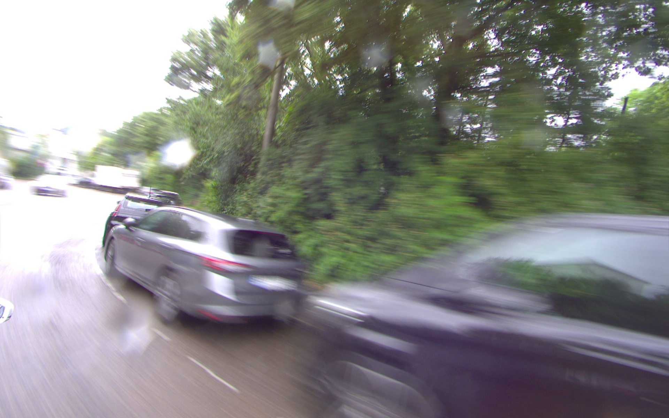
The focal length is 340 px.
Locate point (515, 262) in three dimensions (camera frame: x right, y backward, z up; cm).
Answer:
(113, -217, -27)

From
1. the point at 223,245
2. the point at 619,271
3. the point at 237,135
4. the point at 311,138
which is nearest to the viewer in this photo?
the point at 619,271

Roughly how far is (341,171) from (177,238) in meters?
4.08

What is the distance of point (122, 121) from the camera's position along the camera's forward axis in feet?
224

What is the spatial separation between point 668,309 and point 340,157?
21.7ft

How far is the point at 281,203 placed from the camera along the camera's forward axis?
9.85 metres

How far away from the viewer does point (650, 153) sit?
6.92m

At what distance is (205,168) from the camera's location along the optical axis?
42.1 feet

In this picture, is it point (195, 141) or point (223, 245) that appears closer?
point (223, 245)

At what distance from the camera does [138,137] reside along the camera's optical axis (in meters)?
66.2

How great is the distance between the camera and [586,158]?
21.4 feet

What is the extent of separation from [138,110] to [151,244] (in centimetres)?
7786

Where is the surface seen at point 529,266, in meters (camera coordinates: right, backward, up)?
(1.24, -2.20, -0.30)

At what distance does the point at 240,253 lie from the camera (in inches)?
168

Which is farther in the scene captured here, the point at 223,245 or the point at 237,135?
the point at 237,135

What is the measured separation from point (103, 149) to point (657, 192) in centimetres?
9190

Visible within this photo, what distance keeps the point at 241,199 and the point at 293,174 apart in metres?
1.96

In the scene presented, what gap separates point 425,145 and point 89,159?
86.3 metres

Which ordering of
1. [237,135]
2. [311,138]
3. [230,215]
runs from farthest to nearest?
[230,215], [237,135], [311,138]

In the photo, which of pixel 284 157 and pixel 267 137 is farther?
pixel 267 137

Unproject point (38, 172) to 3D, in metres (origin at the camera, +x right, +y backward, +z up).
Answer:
(-48.27, -55.73, 7.16)

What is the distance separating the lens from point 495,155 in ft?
20.3

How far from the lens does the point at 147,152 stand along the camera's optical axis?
191 ft
